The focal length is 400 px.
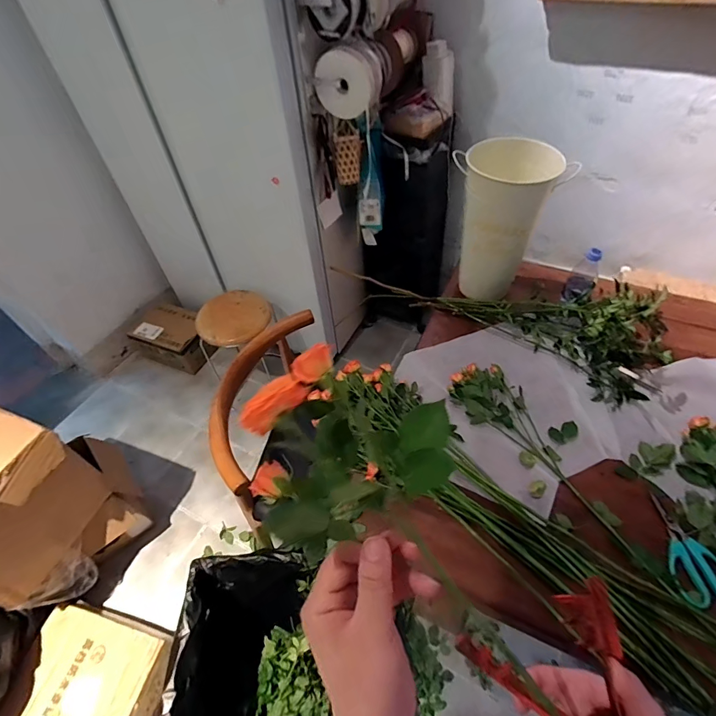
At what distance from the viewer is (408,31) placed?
130.5 centimetres

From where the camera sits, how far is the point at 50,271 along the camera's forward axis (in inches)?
69.07

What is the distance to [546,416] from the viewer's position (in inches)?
31.93

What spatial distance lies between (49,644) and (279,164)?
1.522 metres

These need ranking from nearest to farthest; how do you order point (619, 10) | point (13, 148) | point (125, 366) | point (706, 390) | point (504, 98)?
point (706, 390) → point (619, 10) → point (504, 98) → point (13, 148) → point (125, 366)

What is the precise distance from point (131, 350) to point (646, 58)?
2301 millimetres

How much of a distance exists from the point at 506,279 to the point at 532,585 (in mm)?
683

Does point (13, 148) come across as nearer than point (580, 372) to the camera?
No

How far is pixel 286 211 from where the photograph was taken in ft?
4.294

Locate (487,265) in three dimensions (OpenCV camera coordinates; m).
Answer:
(0.320, -0.227, 0.978)

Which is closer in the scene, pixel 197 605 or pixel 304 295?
pixel 197 605

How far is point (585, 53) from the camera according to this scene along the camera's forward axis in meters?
1.199

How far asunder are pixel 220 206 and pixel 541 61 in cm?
119.1

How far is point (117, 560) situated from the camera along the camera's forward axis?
1343mm

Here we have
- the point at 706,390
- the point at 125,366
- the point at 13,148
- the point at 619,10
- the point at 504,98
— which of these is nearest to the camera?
the point at 706,390

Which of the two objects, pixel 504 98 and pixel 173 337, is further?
pixel 173 337

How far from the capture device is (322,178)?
129.1 cm

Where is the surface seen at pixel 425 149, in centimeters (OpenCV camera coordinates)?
(23.5, -72.1, 137.9)

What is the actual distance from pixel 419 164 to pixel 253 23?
2.202ft

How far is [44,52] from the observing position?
4.279 feet

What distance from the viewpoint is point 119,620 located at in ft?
3.796

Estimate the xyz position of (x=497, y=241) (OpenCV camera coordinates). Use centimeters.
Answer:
(32.2, -26.6, 90.9)

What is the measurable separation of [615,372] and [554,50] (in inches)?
41.59
